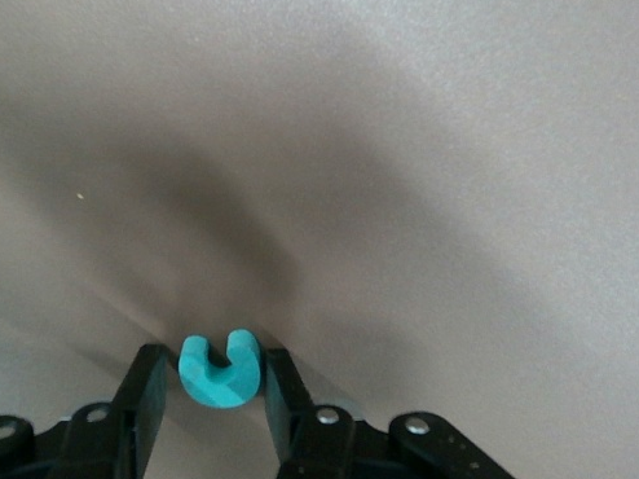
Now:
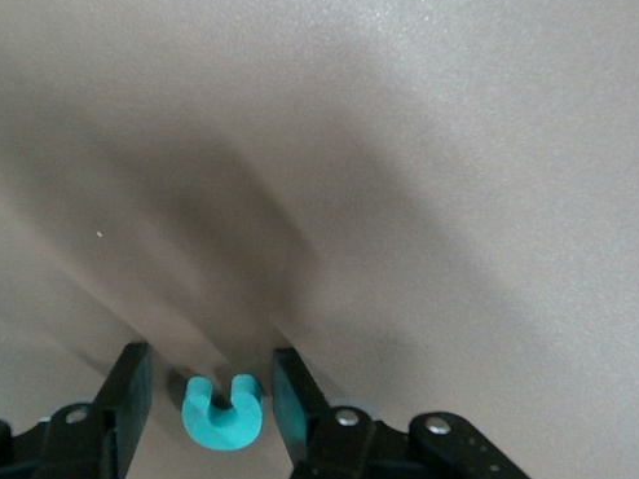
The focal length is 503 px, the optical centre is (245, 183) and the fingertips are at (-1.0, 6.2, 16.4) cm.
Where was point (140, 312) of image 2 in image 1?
[147, 309]
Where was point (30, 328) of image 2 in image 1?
[38, 325]
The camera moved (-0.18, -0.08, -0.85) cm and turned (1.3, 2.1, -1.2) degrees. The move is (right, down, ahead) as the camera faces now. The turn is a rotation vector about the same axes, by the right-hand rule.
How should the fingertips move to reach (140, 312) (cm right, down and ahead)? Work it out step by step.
In image 1: (147, 309)
Lens distortion: small, but the parallax is too slight for a reliable depth
Estimated depth ≈ 14.9 cm
Right of the camera = (x - centre x) × depth / focal length = (140 - 245) × 14.9 / 503 = -3.1 cm
Down from the camera = (y - centre y) × depth / focal length = (312 - 183) × 14.9 / 503 = 3.8 cm
From the fingertips = (right, down, depth) - fingertips = (-3.1, 3.8, 14.9) - (-1.0, 6.2, 16.4) = (-2.1, -2.4, -1.5) cm
Between the fingers? no
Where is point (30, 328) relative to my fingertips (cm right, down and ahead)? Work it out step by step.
In image 1: (38, 325)
Lens distortion: small
With the camera's turn undone = (38, 325) rotated by (-1.3, -2.1, 1.2) degrees = (11, 335)
Parallax in x = 11 - 30 = -19 px
Pixels from centre = 11 - 245 = -234 px
Depth = (focal length × move right - pixels from centre × move ahead) / parallax = (503 × (-0.18) - (-234) × (-0.85)) / (-19) = (-90.54 - 198.9) / (-19) = -289.44 / (-19) = 15.2 cm
Right of the camera = (x - centre x) × depth / focal length = (30 - 245) × 15.2 / 503 = -6.5 cm
Down from the camera = (y - centre y) × depth / focal length = (328 - 183) × 15.2 / 503 = 4.4 cm
From the fingertips = (right, down, depth) - fingertips = (-6.5, 4.4, 15.2) - (-1.0, 6.2, 16.4) = (-5.5, -1.8, -1.2) cm
Between the fingers? no
